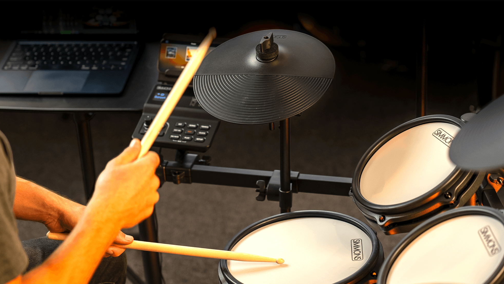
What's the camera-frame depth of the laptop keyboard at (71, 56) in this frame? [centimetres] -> Around 151.5 centimetres.
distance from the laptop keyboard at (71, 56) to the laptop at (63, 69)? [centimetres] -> Around 4.5 centimetres.
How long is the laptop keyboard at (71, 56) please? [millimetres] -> Around 265 millimetres.
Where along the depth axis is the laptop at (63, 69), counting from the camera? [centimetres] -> Around 148.3 centimetres.
